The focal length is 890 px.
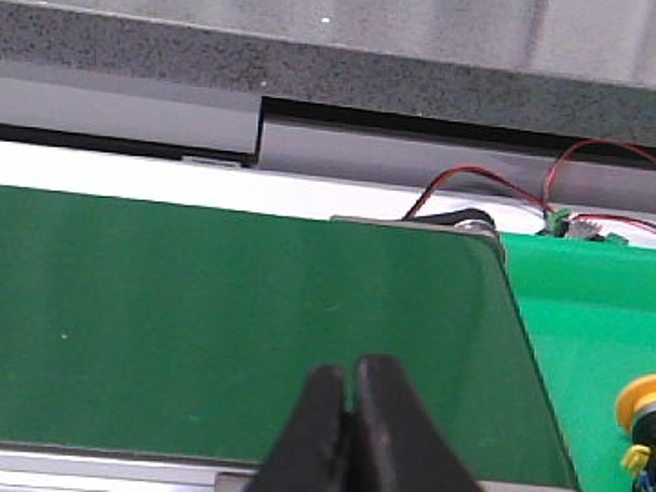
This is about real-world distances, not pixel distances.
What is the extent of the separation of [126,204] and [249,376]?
0.122m

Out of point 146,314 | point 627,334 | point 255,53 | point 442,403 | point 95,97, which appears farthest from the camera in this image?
point 95,97

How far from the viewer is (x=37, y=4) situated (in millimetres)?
513

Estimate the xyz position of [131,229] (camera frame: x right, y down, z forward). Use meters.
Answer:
(-0.080, -0.007, 0.369)

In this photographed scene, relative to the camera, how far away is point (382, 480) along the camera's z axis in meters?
0.086

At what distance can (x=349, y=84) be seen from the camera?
533 mm

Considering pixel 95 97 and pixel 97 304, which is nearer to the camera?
pixel 97 304

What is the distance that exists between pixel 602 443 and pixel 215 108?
30.6cm

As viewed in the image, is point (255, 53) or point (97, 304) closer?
point (97, 304)

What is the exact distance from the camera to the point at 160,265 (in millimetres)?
350

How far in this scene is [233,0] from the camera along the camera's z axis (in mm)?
577

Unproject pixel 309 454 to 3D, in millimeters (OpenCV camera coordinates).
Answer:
(-2, 20, 89)

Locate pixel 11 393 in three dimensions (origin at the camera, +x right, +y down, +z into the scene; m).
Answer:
(-0.096, 0.045, 0.280)

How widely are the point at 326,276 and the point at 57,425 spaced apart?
0.123 meters

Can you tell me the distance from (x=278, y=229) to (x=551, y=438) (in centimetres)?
14.7

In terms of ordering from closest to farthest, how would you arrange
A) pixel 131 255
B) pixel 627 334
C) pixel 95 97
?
1. pixel 131 255
2. pixel 627 334
3. pixel 95 97

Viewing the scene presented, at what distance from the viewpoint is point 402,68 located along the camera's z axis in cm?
52.6

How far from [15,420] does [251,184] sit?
1.001 feet

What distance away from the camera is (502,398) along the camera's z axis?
30.6 centimetres

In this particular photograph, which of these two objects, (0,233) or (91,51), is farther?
(91,51)

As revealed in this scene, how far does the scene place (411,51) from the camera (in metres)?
0.531

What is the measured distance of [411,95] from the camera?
53.5 cm
